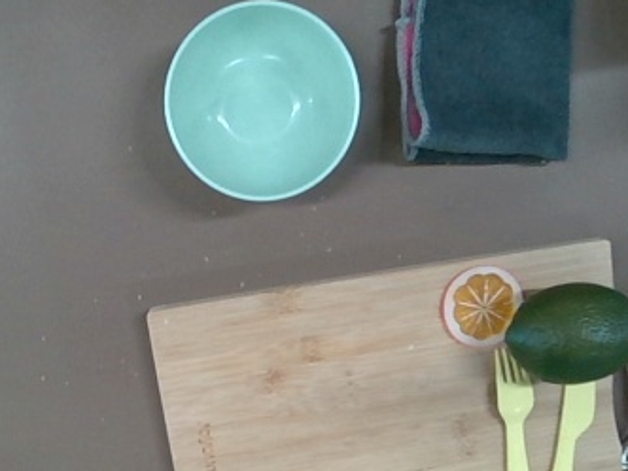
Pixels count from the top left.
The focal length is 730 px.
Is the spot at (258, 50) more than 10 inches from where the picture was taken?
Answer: Yep
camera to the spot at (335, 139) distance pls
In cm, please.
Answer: About 47 centimeters from the camera.
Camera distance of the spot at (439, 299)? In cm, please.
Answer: Approximately 53 centimeters.
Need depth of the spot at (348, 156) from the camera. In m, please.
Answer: Around 0.52 meters.
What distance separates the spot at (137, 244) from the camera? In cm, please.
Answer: The camera is 51 centimeters from the spot at (137, 244).
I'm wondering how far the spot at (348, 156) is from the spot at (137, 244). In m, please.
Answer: 0.16 meters or so.
